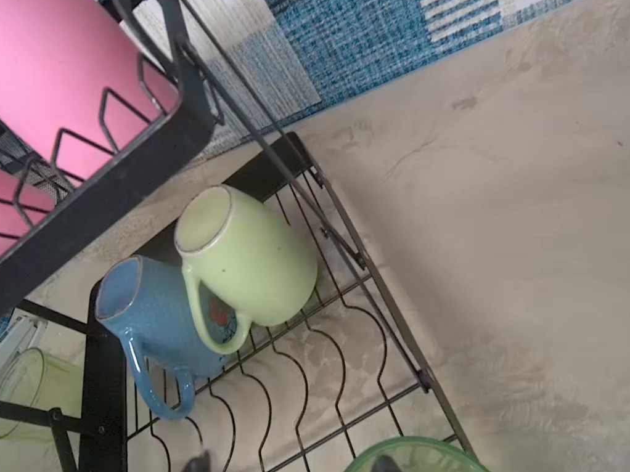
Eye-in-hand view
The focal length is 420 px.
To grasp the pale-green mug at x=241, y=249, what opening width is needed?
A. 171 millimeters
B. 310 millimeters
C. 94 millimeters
C. 94 millimeters

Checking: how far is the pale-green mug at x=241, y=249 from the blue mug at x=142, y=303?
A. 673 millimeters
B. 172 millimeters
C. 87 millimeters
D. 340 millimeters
C. 87 millimeters

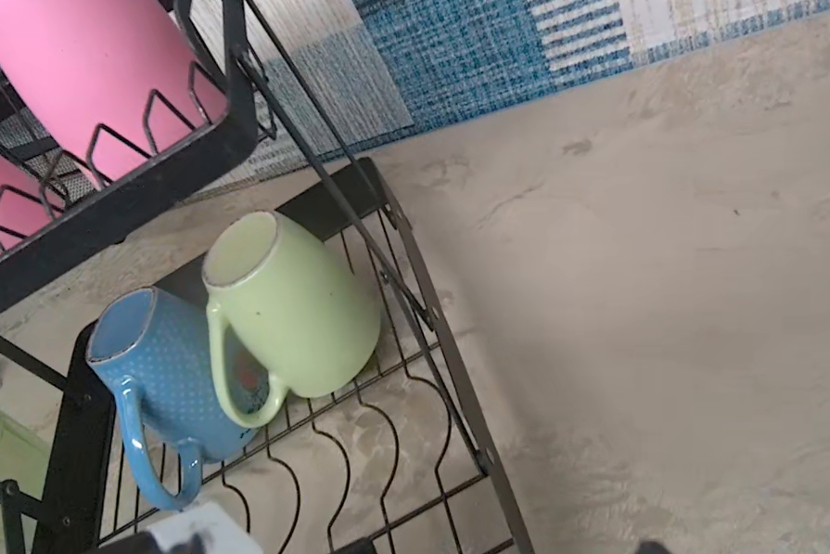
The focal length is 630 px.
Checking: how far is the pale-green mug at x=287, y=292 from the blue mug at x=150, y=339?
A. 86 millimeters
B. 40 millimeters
A. 86 millimeters

